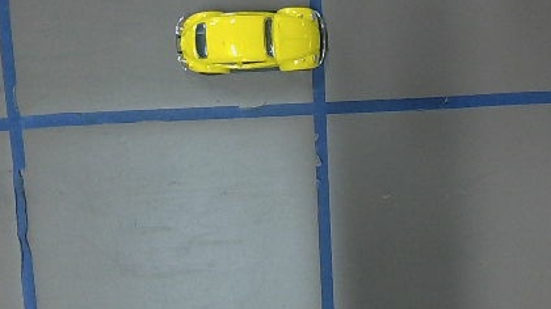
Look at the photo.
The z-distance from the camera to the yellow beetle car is 44.1 centimetres.
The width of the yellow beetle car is 4.2 centimetres.
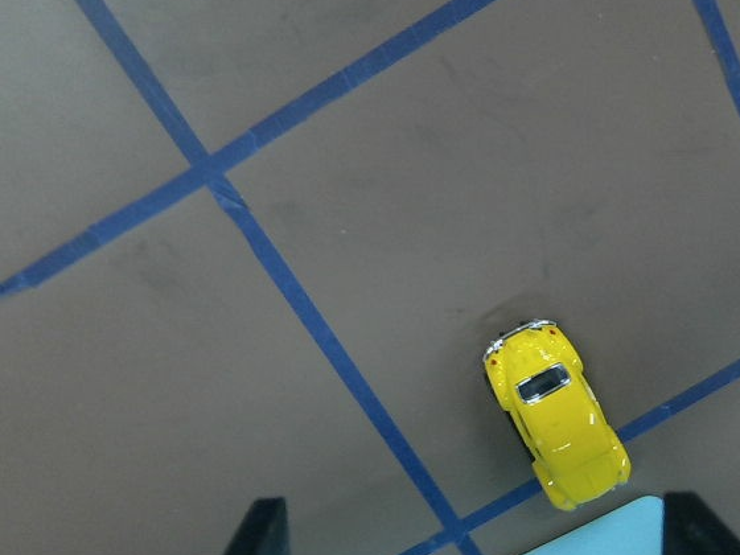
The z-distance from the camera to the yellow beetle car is 29.7 centimetres.
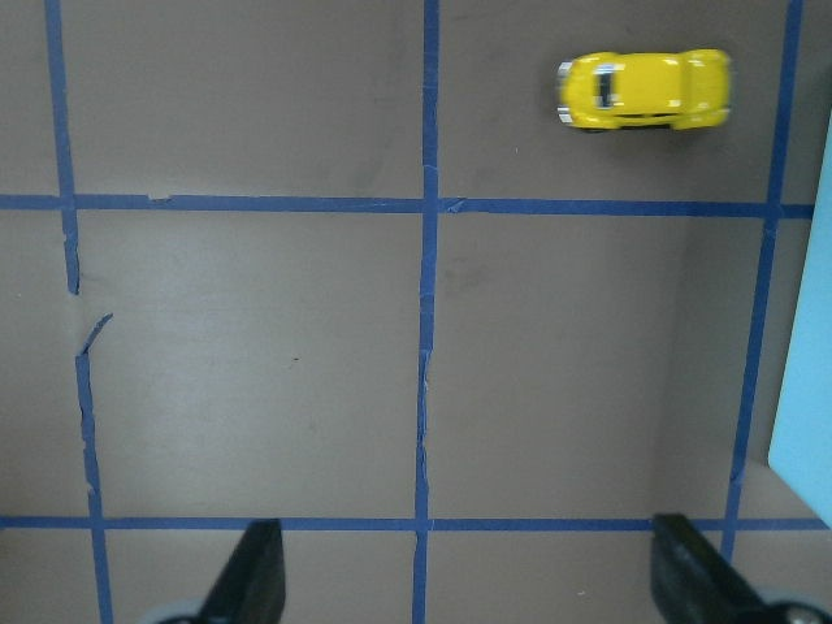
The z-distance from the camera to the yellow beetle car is 37.3 centimetres.
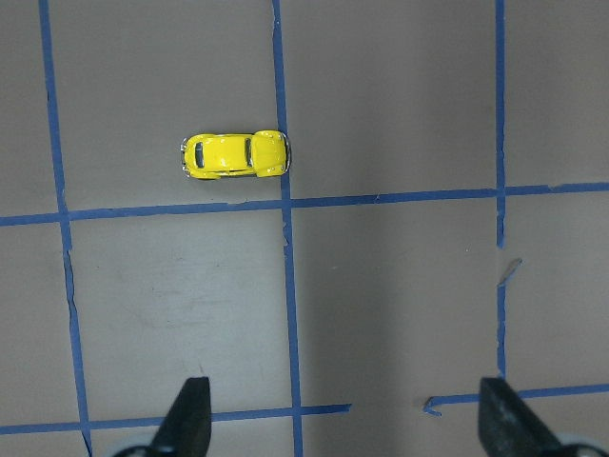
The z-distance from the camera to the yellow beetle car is 44.6 centimetres.
